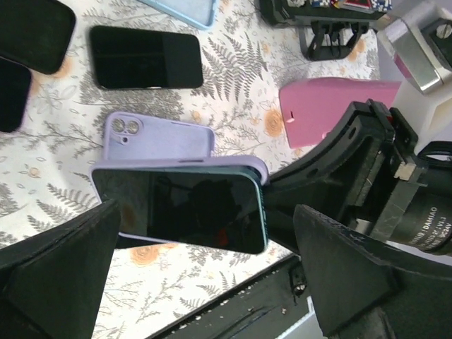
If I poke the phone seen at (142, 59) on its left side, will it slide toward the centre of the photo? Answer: Yes
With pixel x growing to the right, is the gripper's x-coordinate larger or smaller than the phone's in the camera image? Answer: Larger
